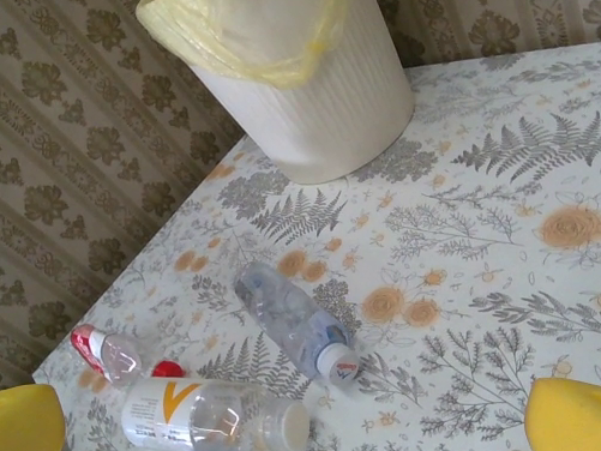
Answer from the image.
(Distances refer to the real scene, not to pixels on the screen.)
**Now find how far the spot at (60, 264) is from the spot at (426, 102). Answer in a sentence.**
It's about 63.8 cm.

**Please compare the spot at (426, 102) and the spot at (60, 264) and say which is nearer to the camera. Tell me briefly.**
Closer: the spot at (426, 102)

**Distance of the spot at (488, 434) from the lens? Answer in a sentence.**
The spot at (488, 434) sits about 32.0 cm away.

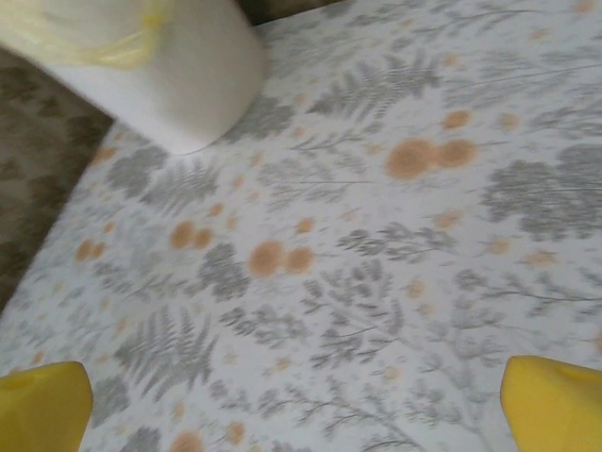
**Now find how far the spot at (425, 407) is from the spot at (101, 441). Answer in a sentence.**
It's about 34.1 cm.

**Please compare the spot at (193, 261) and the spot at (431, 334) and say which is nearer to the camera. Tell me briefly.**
Closer: the spot at (431, 334)

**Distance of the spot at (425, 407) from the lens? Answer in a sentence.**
The spot at (425, 407) sits about 28.8 cm away.

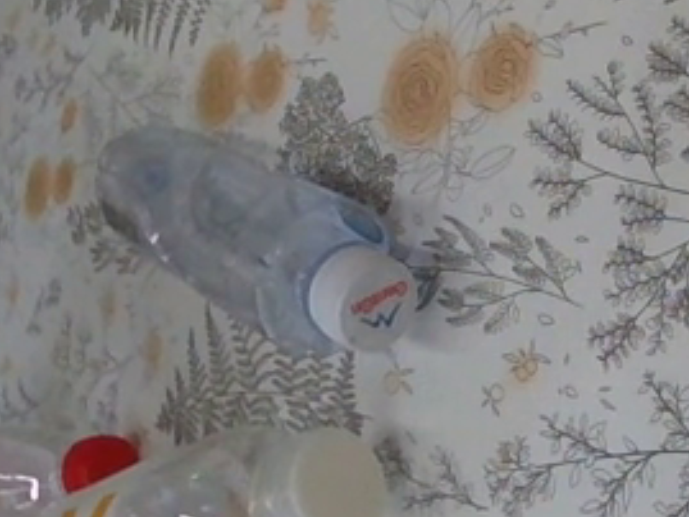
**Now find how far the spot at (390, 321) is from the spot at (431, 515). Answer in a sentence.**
It's about 6.7 cm.

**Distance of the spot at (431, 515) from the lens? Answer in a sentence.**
The spot at (431, 515) sits about 33.5 cm away.

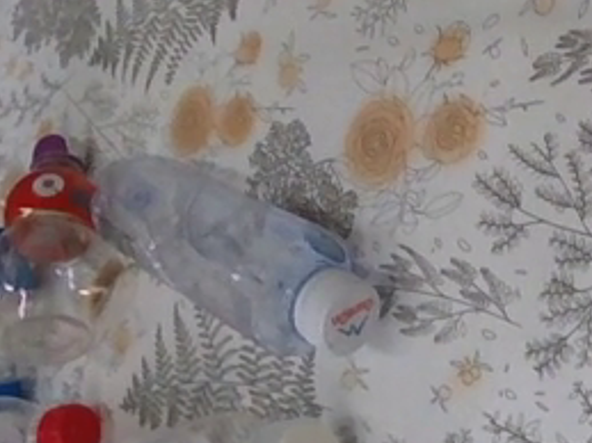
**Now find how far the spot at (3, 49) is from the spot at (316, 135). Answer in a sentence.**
It's about 38.7 cm.

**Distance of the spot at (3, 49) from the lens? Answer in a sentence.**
The spot at (3, 49) sits about 71.9 cm away.

